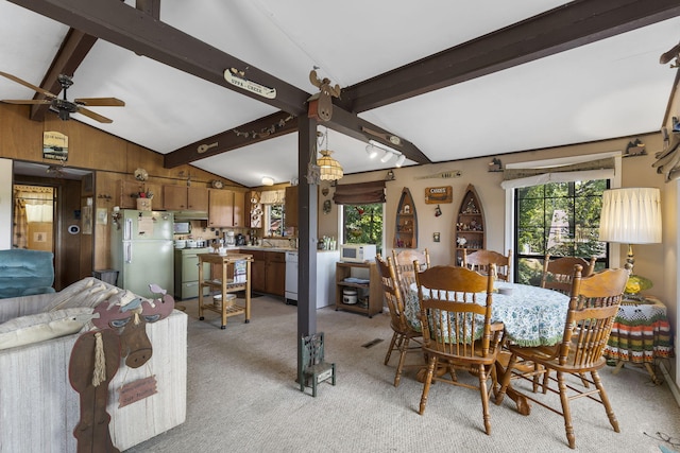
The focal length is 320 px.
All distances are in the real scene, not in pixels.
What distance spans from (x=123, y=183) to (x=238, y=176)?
2011 millimetres

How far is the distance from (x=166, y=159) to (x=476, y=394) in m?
6.07

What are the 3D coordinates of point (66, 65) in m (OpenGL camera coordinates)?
(-2.57, 1.52, -2.99)

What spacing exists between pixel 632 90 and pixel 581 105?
35 cm

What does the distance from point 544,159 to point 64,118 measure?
202 inches

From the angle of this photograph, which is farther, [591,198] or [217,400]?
[591,198]

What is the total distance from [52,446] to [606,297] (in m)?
3.16

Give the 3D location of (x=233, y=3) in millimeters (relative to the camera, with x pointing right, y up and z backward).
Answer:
(-738, 1541, -2197)

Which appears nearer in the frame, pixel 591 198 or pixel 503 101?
pixel 503 101

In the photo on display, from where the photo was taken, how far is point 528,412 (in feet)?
7.30

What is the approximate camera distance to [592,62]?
92.5 inches

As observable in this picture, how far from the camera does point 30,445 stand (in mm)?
1506

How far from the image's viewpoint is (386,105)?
3127 millimetres

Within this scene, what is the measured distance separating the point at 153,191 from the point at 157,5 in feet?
15.1

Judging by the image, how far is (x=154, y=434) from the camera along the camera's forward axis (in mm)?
1897

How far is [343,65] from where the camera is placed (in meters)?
2.68

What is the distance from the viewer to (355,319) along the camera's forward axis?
4.54 meters

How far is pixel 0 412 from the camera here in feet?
4.68

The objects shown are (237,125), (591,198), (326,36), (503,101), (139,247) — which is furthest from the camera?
(139,247)

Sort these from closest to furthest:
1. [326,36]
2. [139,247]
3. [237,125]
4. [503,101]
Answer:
[326,36]
[503,101]
[237,125]
[139,247]

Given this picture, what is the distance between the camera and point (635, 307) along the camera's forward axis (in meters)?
2.79

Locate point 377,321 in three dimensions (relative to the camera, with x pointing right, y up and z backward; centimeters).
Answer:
(53, -134, -445)

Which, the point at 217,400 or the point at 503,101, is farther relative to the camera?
the point at 503,101
